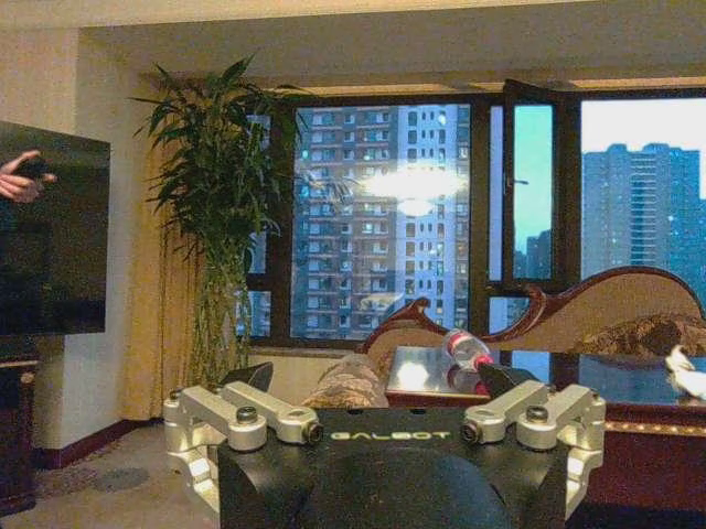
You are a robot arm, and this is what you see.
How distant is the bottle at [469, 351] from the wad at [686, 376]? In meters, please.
0.34
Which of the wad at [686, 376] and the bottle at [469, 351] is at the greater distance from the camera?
bottle
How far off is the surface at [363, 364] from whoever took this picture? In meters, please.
1.89
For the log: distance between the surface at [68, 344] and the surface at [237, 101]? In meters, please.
1.47
